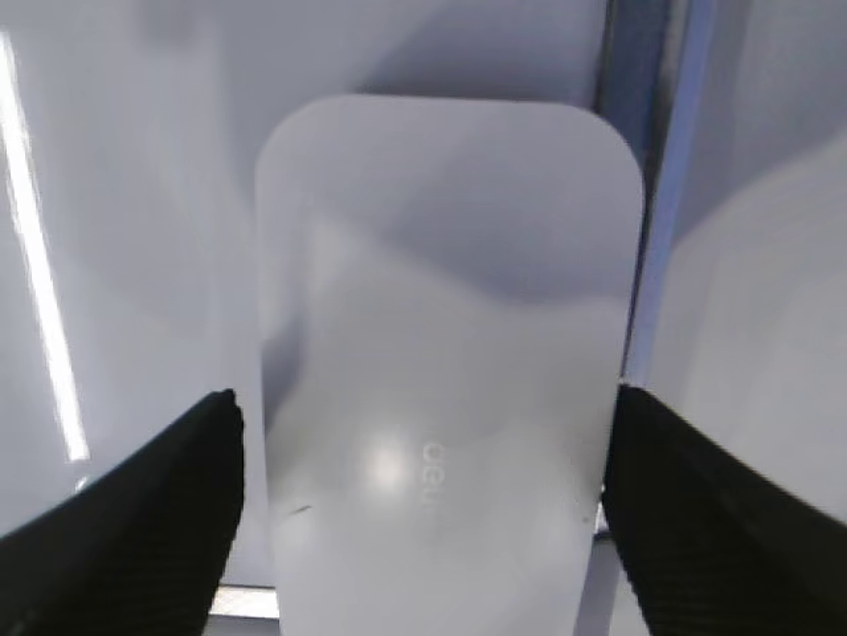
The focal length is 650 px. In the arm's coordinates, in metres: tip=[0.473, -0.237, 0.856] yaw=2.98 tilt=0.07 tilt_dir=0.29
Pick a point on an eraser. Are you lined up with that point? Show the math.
Eraser: at (444, 359)
Where the gripper would land: (420, 430)
Gap right in the image ~ 0.003 m
Gap up in the image ~ 0.018 m
Image right, in the arm's axes = (cos(yaw), sin(yaw)) = (cos(2.98), sin(2.98)) = (-0.987, 0.161)
Image up, in the arm's axes = (-sin(yaw), cos(yaw)) = (-0.161, -0.987)
Move = gap right * image right + gap up * image up = 0.003 * (-0.987, 0.161) + 0.018 * (-0.161, -0.987) = (-0.006, -0.017) m
New position = tip + move = (0.473, -0.237) + (-0.006, -0.017) = (0.467, -0.254) m
Distance to move = sqrt((-0.006)**2 + (-0.017)**2) = 0.018 m
Lined up (within 0.02 m)? 0.018 < 0.02, so yes
